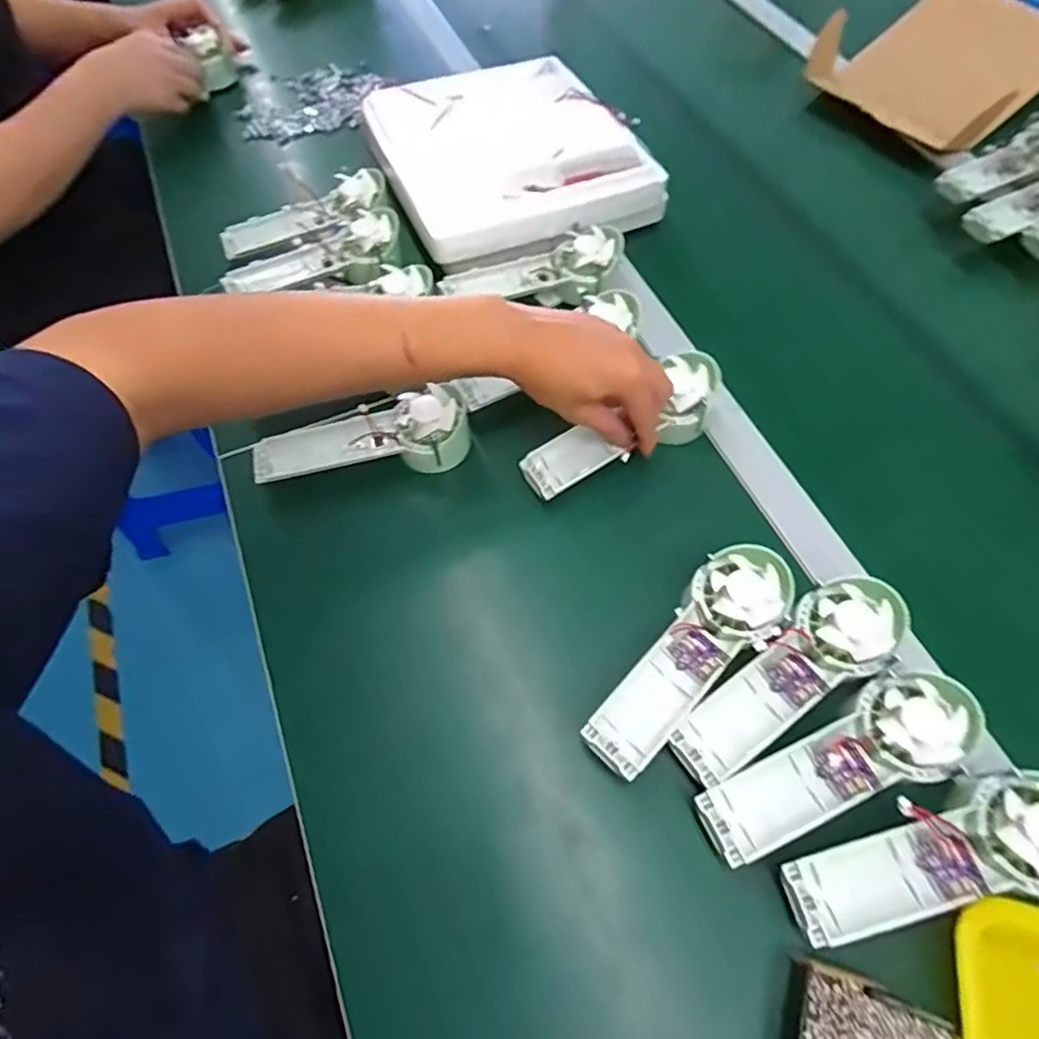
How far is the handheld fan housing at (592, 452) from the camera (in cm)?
50.8
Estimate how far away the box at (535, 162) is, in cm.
65.3
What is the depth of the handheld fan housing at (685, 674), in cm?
40.7
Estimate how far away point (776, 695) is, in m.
0.395
